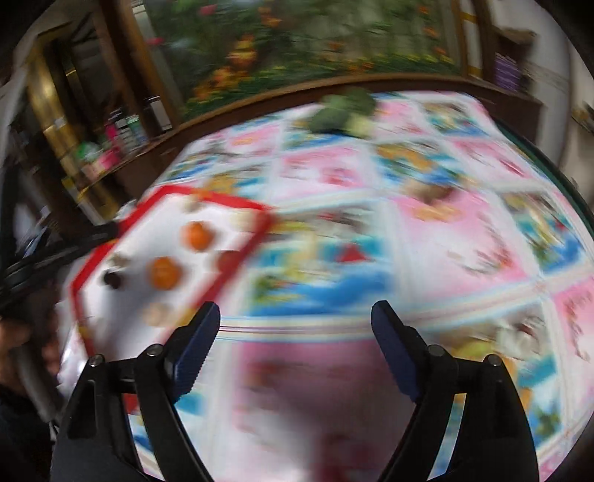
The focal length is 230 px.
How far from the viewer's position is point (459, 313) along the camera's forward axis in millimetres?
128

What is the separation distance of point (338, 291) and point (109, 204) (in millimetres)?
2174

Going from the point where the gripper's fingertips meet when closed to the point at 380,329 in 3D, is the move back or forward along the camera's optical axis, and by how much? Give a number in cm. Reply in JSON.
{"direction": "back", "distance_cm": 3.3}

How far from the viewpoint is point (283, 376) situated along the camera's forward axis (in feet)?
0.444

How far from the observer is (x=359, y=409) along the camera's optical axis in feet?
0.355

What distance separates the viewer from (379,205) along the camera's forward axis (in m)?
0.219

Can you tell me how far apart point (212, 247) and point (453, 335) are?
23.4 centimetres

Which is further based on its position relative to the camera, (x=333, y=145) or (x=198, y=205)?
(x=333, y=145)

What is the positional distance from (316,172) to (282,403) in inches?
10.27

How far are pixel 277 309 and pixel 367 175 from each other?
188 millimetres

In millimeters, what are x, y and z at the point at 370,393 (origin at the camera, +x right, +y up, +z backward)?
(47, -92, -114)

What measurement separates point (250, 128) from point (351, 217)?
371 millimetres

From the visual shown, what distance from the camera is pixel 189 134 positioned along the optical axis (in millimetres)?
1142

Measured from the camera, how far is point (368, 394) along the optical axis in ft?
0.373

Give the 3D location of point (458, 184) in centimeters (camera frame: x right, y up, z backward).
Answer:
(19.1, 7.1, -21.0)

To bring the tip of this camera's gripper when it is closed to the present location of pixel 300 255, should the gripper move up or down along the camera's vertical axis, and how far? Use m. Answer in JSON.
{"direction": "up", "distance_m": 0.027}

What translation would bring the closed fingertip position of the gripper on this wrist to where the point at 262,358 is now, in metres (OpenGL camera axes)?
(-0.024, -0.045, -0.019)

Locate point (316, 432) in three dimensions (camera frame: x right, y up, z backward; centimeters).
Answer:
(1.4, -11.4, -10.4)

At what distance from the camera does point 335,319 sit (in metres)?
0.155

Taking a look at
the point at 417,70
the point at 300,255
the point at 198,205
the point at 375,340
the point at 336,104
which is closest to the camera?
the point at 375,340

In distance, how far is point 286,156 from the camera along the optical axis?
0.346m

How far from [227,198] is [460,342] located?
0.865 feet

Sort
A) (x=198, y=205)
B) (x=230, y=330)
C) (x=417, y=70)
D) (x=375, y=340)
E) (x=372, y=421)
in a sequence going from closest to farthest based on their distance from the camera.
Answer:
(x=372, y=421)
(x=375, y=340)
(x=230, y=330)
(x=198, y=205)
(x=417, y=70)

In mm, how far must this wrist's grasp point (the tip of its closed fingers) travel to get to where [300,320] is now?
38

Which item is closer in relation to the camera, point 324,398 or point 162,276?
point 324,398

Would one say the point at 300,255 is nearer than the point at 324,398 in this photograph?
No

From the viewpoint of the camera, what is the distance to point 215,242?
0.238 metres
